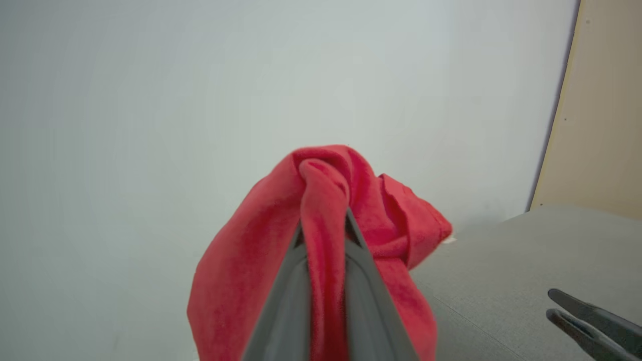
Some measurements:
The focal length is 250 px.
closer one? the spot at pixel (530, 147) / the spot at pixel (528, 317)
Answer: spot at pixel (528, 317)
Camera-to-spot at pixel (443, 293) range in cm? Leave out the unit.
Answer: 53.7
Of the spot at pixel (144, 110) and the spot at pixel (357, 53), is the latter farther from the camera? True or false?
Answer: True.
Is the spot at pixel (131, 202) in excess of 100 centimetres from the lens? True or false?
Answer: False.
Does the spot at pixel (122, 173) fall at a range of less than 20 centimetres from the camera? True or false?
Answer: False.
